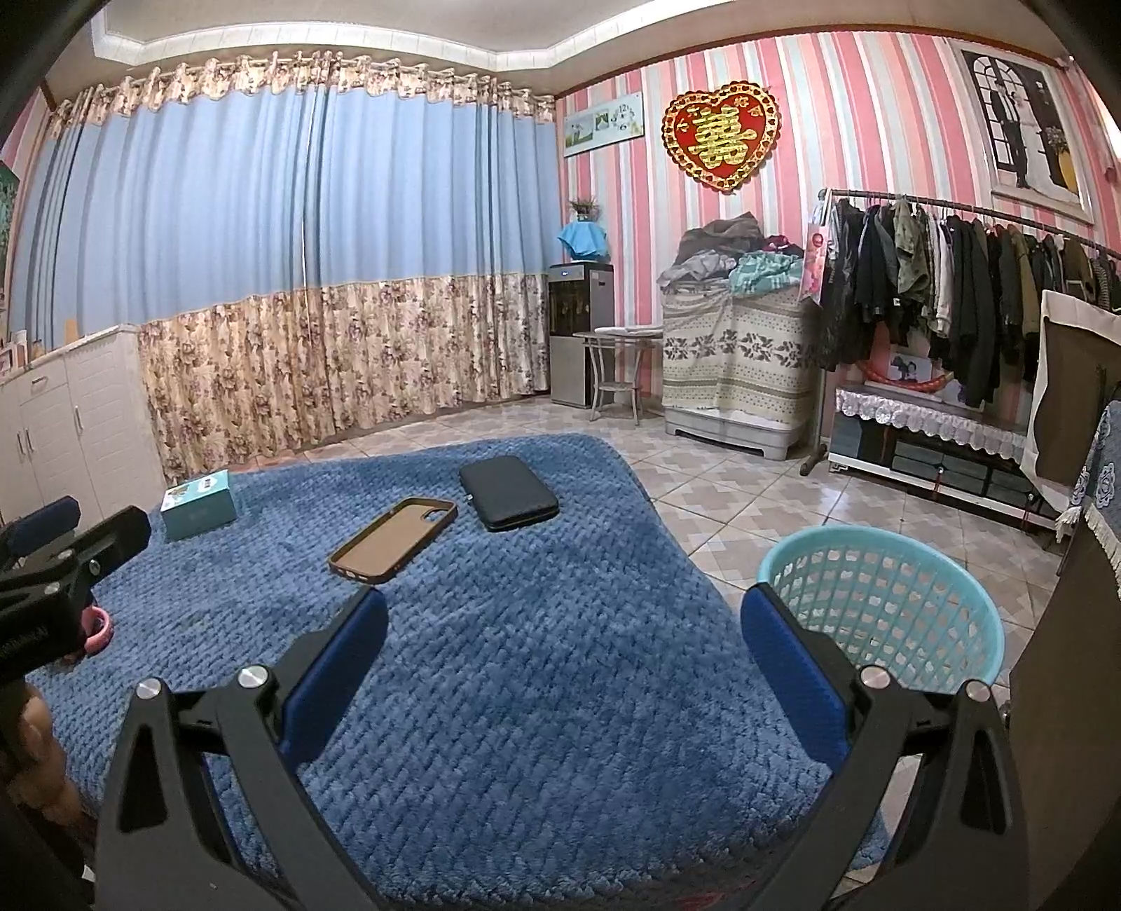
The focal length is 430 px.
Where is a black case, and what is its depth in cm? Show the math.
Location: (508, 495)
Opposite edges: (471, 501), (542, 483)
Span in pixels = sqrt((542 - 471)^2 + (501 - 483)^2) = 73 px
Physical span: about 8.2 cm
Depth = focal length * physical span / span in pixels = 430 * 8.2 / 73 = 48.3 cm
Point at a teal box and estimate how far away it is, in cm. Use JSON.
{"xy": [200, 504], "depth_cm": 39.3}
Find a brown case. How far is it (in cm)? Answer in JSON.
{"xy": [379, 551], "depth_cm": 38.2}
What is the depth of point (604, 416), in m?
2.725
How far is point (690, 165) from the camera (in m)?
2.173
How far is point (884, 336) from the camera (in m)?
1.669
